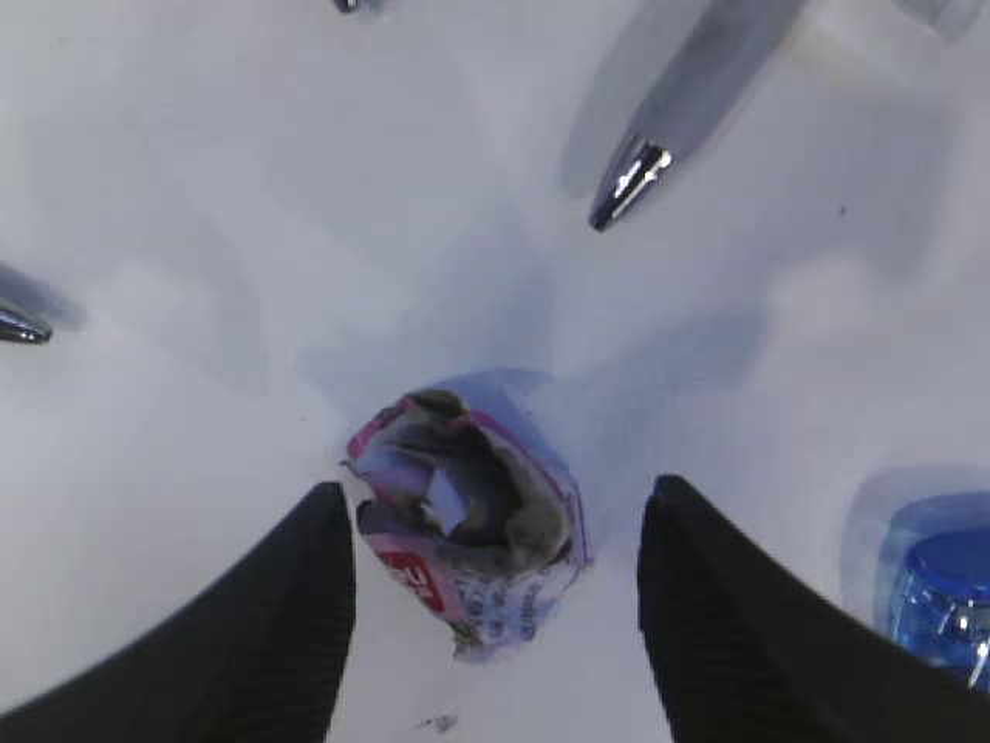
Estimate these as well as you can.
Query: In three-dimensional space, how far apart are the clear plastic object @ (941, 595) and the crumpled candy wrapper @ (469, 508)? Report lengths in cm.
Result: 9.1 cm.
